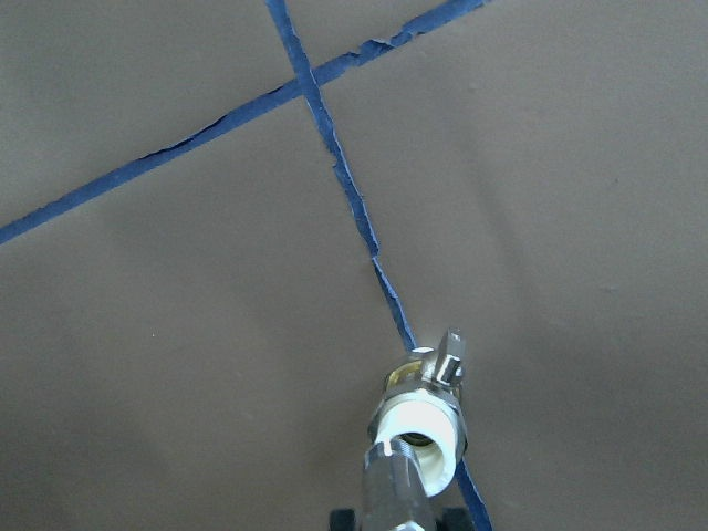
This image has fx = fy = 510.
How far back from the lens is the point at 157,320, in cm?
32.7
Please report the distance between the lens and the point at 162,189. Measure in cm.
31.4
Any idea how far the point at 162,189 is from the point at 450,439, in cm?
22.5
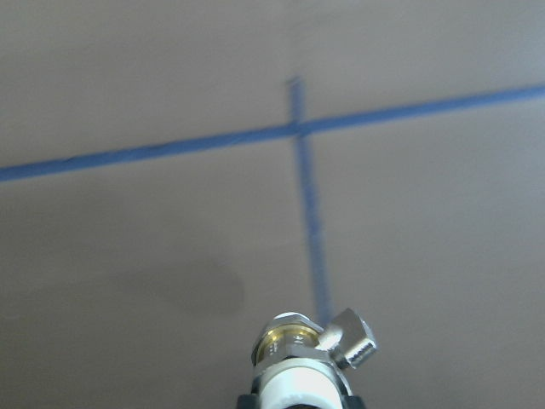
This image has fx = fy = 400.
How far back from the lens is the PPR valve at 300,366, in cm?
16.3
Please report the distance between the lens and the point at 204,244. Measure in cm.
28.2
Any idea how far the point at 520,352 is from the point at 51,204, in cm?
36.2
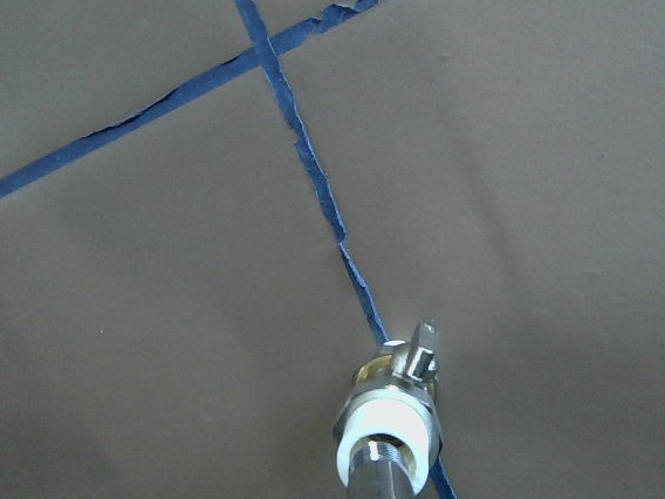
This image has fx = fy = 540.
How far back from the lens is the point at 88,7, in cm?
29.6
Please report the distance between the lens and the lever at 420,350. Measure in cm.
21.2
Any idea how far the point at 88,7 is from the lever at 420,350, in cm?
25.3
